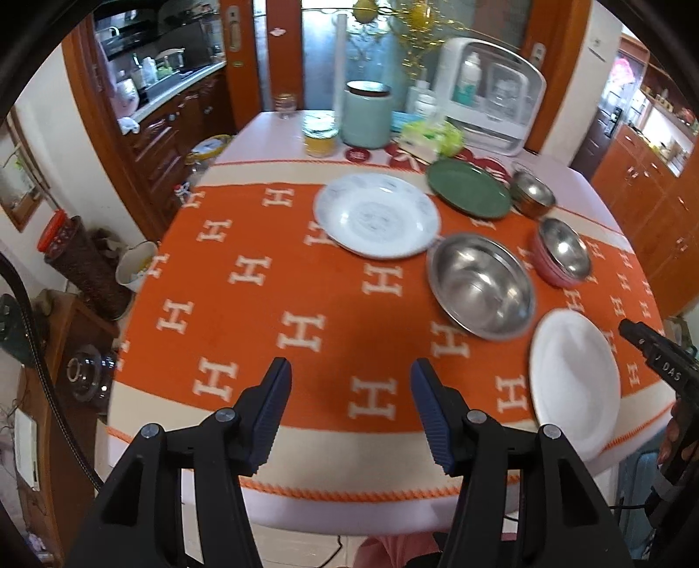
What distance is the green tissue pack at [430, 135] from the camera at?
18.0 inches
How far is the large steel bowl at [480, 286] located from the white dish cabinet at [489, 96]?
20.6 inches
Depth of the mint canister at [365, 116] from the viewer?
17.3 inches
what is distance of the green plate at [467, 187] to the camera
17.8 inches
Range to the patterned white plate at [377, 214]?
15.4 inches
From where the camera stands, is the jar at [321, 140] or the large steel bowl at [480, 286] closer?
The large steel bowl
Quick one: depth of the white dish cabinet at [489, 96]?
18.0 inches
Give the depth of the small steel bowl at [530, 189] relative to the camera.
16.9 inches
